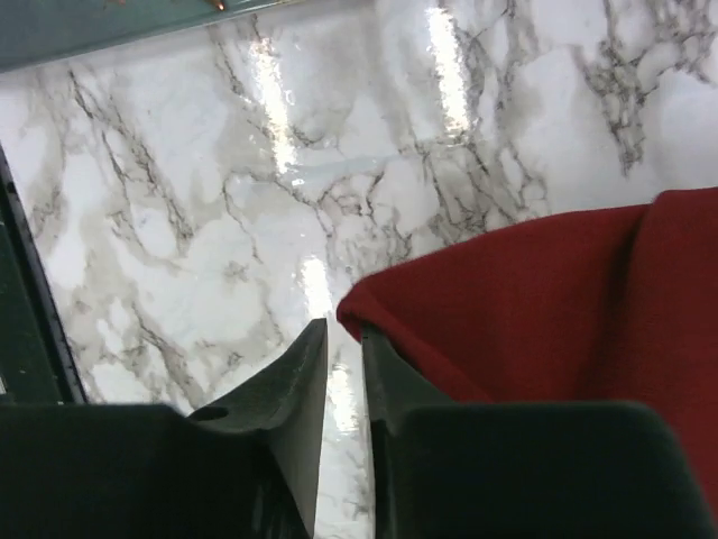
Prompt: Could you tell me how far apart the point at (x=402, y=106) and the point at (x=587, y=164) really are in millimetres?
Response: 107

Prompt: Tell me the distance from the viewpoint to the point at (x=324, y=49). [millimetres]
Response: 247

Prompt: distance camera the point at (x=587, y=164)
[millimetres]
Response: 239

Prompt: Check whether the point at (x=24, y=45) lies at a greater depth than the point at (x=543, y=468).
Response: Yes.

